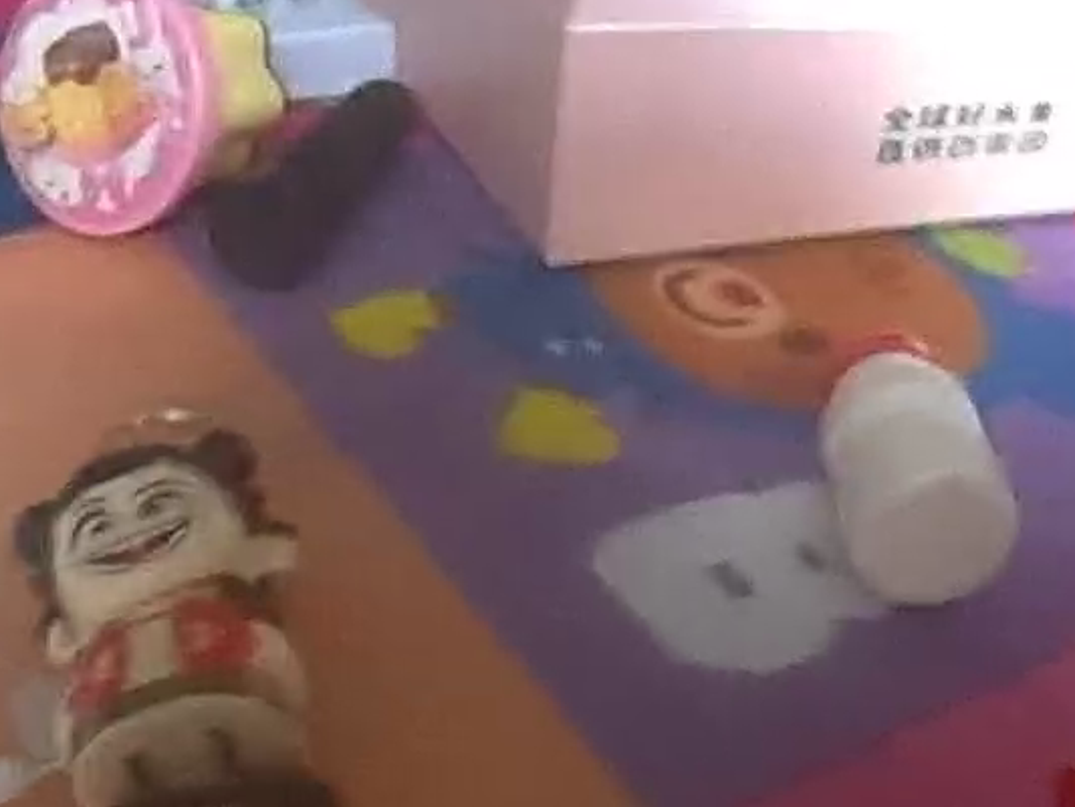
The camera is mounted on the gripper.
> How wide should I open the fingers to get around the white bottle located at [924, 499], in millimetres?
Maybe 26 mm.
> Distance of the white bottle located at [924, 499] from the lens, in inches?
8.5 in.
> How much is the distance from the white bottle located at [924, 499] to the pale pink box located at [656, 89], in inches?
About 4.2 in, straight-line.
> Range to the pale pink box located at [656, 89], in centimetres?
Around 28.1 cm.
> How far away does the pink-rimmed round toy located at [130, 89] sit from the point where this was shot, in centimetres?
Its depth is about 28.7 cm.
